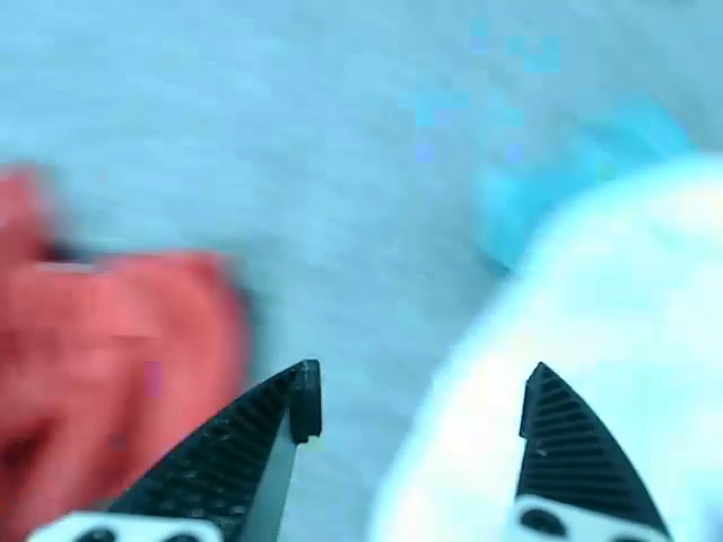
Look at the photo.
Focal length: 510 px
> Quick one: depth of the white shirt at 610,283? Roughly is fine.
about 9in
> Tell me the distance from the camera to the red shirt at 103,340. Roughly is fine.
about 10in
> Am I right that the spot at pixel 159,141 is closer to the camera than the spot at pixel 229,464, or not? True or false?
false
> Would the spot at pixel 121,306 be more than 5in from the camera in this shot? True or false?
true
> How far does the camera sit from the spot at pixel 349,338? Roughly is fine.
about 10in
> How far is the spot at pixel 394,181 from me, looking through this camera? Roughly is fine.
about 10in
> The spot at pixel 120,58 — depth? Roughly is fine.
about 10in
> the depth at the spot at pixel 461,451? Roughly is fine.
about 9in
